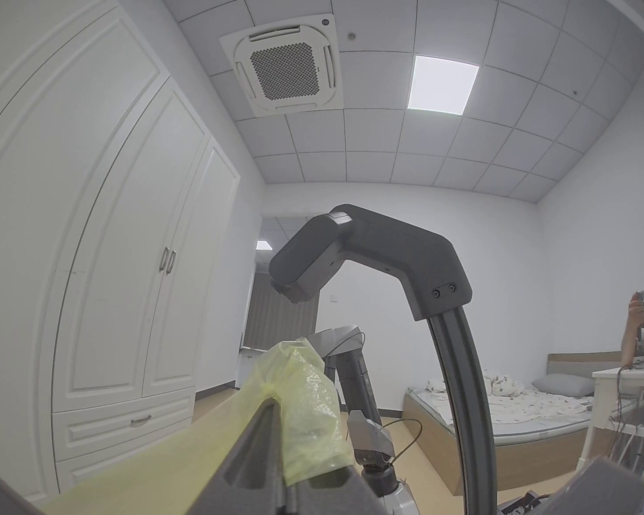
The point at (112, 427) is how far from the camera? A rough figure will do.
~46 centimeters

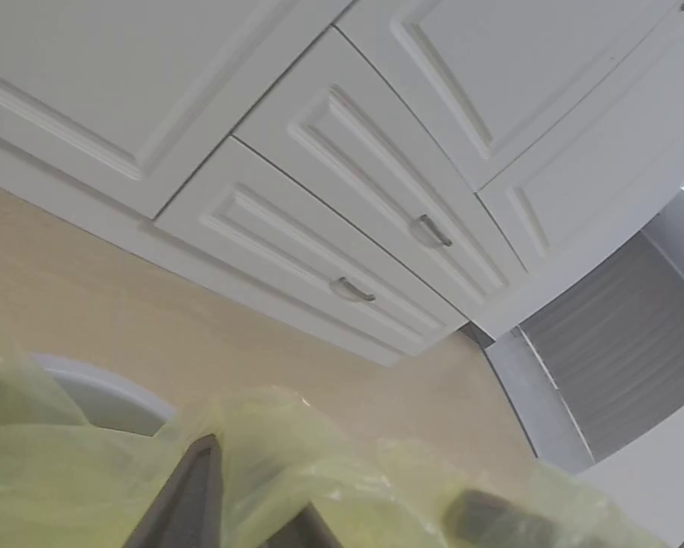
The point at (334, 220) is how far from the camera? A rough figure will do.
~62 centimeters

